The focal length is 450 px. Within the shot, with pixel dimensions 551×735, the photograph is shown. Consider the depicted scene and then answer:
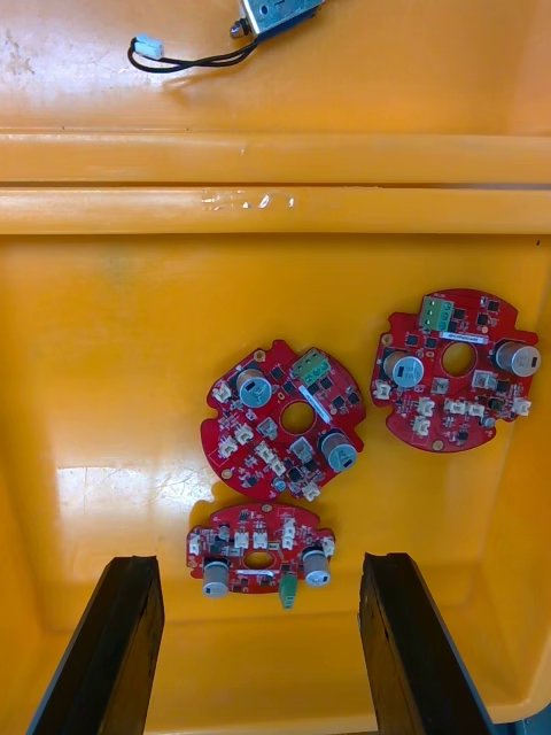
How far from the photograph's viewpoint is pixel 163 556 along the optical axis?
0.944ft

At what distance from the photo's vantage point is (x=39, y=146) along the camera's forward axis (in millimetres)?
141

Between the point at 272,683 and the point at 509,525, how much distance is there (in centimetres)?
17.8

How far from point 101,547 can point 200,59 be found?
0.897 ft

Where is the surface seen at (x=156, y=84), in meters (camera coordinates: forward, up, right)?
(0.192, 0.117, -0.046)

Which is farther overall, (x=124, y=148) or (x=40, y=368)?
(x=40, y=368)

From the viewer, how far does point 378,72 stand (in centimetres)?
19.6

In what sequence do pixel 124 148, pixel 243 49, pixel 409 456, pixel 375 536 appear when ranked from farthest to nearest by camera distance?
pixel 375 536 → pixel 409 456 → pixel 243 49 → pixel 124 148

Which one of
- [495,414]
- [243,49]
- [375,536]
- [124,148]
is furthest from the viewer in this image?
[375,536]

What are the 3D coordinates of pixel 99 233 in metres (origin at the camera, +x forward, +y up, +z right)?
(0.153, 0.042, -0.056)

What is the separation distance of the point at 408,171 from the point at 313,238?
73 millimetres

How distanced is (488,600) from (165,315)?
0.28 metres

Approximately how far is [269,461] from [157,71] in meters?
0.19

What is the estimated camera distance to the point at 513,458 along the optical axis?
0.887 ft

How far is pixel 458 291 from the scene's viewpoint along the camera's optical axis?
0.23 meters

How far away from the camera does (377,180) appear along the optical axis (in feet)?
0.50

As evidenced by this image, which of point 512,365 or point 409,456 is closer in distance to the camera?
point 512,365

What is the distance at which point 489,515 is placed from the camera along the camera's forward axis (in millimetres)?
293

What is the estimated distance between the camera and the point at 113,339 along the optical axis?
0.761 ft

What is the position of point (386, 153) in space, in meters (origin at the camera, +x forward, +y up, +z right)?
(0.149, 0.067, 0.040)

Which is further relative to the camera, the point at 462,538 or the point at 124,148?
the point at 462,538

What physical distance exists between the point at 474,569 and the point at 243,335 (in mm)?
235

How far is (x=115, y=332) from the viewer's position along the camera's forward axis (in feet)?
0.76
